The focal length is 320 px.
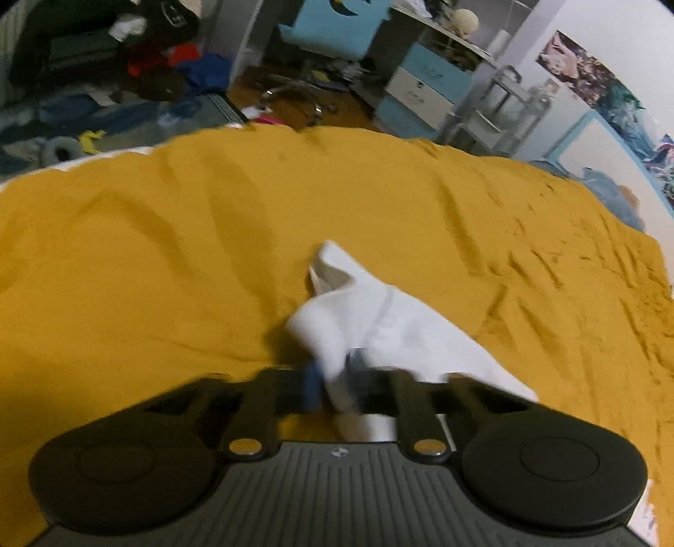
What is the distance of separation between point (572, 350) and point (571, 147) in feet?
5.26

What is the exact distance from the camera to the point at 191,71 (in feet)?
4.15

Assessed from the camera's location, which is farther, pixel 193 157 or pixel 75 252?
pixel 193 157

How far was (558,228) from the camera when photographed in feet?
1.98

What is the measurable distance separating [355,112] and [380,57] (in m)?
0.47

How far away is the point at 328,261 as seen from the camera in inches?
7.42

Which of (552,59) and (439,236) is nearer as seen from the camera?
(439,236)

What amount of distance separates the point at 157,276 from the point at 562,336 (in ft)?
1.56

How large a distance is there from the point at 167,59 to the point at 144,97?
11.87 inches

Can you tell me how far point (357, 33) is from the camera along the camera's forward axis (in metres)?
1.15

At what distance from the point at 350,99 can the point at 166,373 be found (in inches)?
81.78

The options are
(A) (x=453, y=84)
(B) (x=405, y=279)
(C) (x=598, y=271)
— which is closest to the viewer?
(B) (x=405, y=279)

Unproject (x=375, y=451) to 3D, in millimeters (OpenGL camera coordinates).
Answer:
(8, -37, -60)

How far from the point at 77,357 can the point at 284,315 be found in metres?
0.12

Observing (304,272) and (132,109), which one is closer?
(304,272)

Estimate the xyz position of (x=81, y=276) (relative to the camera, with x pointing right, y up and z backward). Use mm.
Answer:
(-130, 2, -118)

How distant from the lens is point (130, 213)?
0.469 ft

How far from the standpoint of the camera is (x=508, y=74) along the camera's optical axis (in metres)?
1.18

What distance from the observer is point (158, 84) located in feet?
3.73

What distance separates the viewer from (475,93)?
4.295 feet

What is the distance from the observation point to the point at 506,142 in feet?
4.39

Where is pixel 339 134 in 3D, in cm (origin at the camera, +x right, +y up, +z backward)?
(0.0, 13.9, -27.4)

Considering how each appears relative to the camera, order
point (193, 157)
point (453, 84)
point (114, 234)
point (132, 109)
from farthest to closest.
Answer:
point (453, 84) → point (132, 109) → point (193, 157) → point (114, 234)
